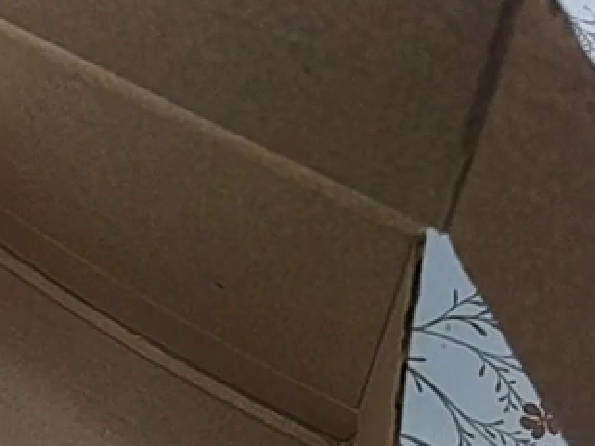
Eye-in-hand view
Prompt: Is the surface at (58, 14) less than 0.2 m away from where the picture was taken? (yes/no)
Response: Yes

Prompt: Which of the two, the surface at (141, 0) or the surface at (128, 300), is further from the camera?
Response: The surface at (128, 300)

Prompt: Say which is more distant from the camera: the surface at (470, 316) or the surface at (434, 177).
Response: The surface at (470, 316)

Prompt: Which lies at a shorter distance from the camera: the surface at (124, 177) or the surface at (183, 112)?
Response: The surface at (183, 112)

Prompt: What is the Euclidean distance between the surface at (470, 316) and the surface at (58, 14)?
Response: Approx. 0.180 m

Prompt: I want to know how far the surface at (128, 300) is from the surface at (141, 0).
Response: Approx. 0.132 m

